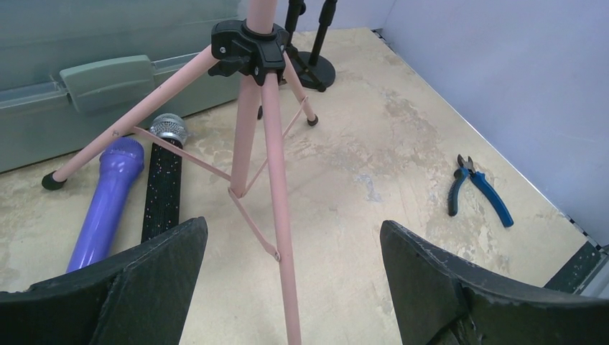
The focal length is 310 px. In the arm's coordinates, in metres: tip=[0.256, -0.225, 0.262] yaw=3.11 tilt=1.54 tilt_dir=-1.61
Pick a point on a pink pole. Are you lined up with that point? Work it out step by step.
Pink pole: at (273, 132)
Spot straight below the gripper: (245, 340)
Error right in the picture ≈ -0.011 m (measured in the arm's xy plane; from this camera angle, the point appears right of the landing spot)
Error up in the picture ≈ 0.103 m
Picture right, in the arm's axes = (cos(yaw), sin(yaw)) = (cos(3.11), sin(3.11)) = (-1.000, 0.032)
Picture up, in the arm's axes = (-sin(yaw), cos(yaw)) = (-0.032, -1.000)
Move = error right * picture right + error up * picture up = -0.011 * (-1.000, 0.032) + 0.103 * (-0.032, -1.000) = (0.008, -0.103) m
Goal = tip + move = (0.256, -0.225) + (0.008, -0.103) = (0.264, -0.328) m
Length of the move = sqrt(0.008^2 + (-0.103)^2) = 0.103 m
Lined up (within 0.02 m)? 0.103 >= 0.02, so no
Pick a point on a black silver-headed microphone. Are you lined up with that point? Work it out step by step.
Black silver-headed microphone: at (161, 208)
Spot straight below the gripper: (245, 340)
Error right in the picture ≈ -0.118 m
Error up in the picture ≈ 0.124 m
Picture right, in the arm's axes = (cos(yaw), sin(yaw)) = (cos(3.11), sin(3.11)) = (-1.000, 0.032)
Picture up, in the arm's axes = (-sin(yaw), cos(yaw)) = (-0.032, -1.000)
Move = error right * picture right + error up * picture up = -0.118 * (-1.000, 0.032) + 0.124 * (-0.032, -1.000) = (0.114, -0.128) m
Goal = tip + move = (0.256, -0.225) + (0.114, -0.128) = (0.370, -0.353) m
Length of the move = sqrt(0.114^2 + (-0.128)^2) = 0.171 m
Lined up (within 0.02 m)? 0.171 >= 0.02, so no
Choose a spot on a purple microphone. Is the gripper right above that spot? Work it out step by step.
Purple microphone: at (121, 158)
Spot straight below the gripper: (245, 340)
Error right in the picture ≈ -0.179 m
Error up in the picture ≈ 0.178 m
Picture right, in the arm's axes = (cos(yaw), sin(yaw)) = (cos(3.11), sin(3.11)) = (-1.000, 0.032)
Picture up, in the arm's axes = (-sin(yaw), cos(yaw)) = (-0.032, -1.000)
Move = error right * picture right + error up * picture up = -0.179 * (-1.000, 0.032) + 0.178 * (-0.032, -1.000) = (0.173, -0.184) m
Goal = tip + move = (0.256, -0.225) + (0.173, -0.184) = (0.429, -0.409) m
Length of the move = sqrt(0.173^2 + (-0.184)^2) = 0.253 m
Lined up (within 0.02 m)? 0.253 >= 0.02, so no
